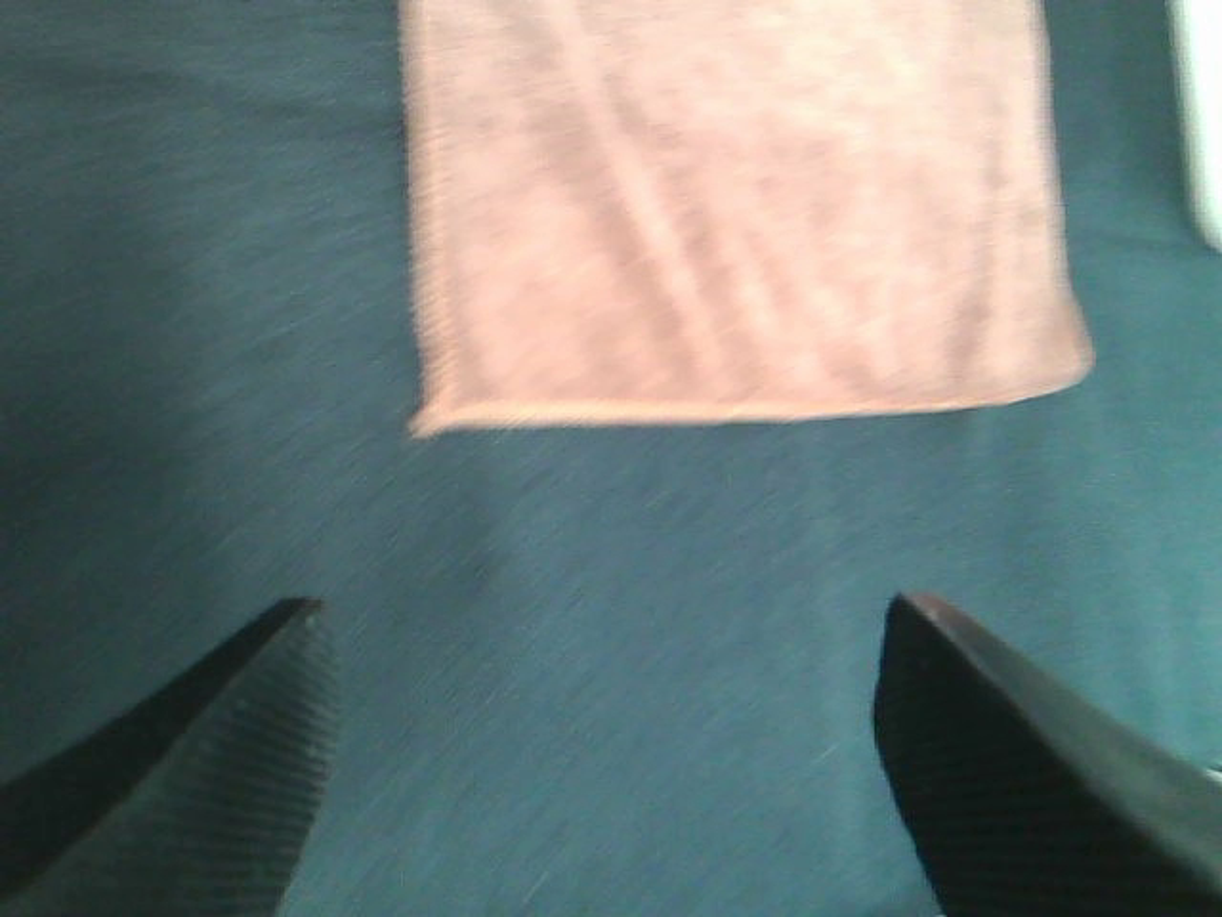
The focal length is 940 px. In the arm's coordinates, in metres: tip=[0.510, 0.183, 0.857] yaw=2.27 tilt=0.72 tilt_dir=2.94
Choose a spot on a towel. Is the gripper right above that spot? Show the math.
Towel: pixel (736, 201)
Going straight down, the gripper lands at: (291, 570)
Error right in the image ≈ 0.151 m
Error up in the image ≈ 0.119 m
Image right, in the arm's axes = (cos(yaw), sin(yaw)) = (cos(2.27), sin(2.27)) = (-0.644, 0.765)
Image up, in the arm's axes = (-sin(yaw), cos(yaw)) = (-0.765, -0.644)
Move = error right × image right + error up × image up = 0.151 × (-0.644, 0.765) + 0.119 × (-0.765, -0.644) = (-0.188, 0.039) m
Target = tip + move = (0.510, 0.183) + (-0.188, 0.039) = (0.322, 0.222) m
Distance to move = √((-0.188)² + 0.039²) = 0.192 m
Lined up (within 0.02 m)? 0.192 ≥ 0.02, so no
